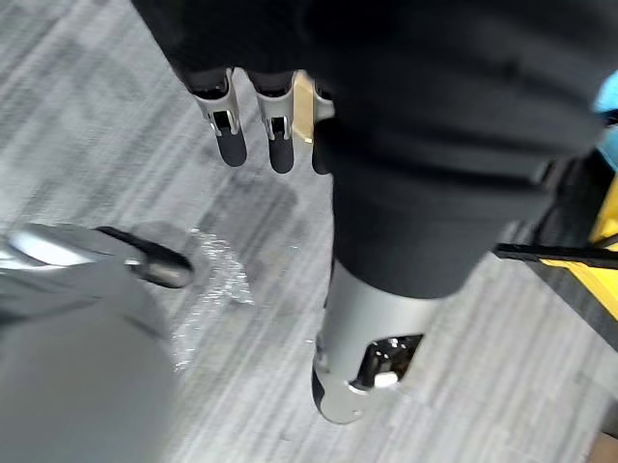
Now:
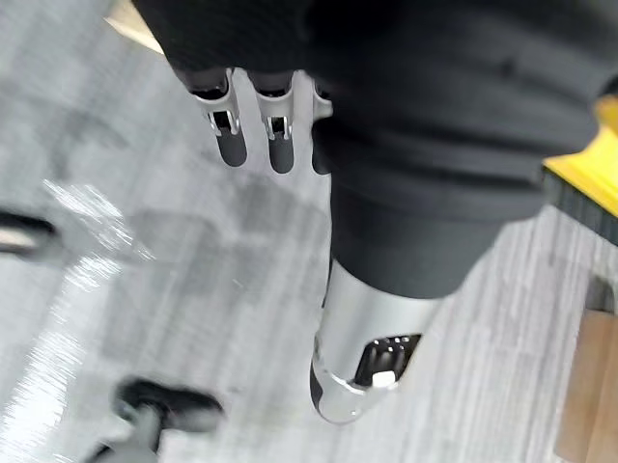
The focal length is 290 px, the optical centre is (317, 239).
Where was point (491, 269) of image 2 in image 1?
[522, 375]
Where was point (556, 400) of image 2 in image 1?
out of view
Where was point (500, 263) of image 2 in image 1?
[536, 372]
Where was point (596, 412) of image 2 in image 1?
out of view
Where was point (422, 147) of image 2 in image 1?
on the gripper
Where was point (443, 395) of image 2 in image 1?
out of view
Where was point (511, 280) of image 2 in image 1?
[542, 391]
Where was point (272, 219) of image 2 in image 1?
hidden
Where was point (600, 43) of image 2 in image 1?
on the gripper
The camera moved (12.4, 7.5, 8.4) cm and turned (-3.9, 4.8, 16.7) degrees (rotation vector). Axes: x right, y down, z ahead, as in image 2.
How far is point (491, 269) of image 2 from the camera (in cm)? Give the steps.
In image 1: (522, 375)
Lens distortion: small
Corrected for the turn = (522, 375) rotated by (3.9, -4.8, -16.7) degrees = (509, 289)
Disparity in y = 289 - 269 = 20 px
Pixels from centre = 289 - 239 = 50 px
Depth = (focal length * move down - pixels from centre * move ahead) / disparity = (290 * 7.5 - 50 * 8.4) / 20 = (2175 - 420) / 20 = 1755 / 20 = 87.8 cm
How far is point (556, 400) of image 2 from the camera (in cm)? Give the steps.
In image 1: out of view, so can't triangulate
Depth by eye: about 101.9 cm
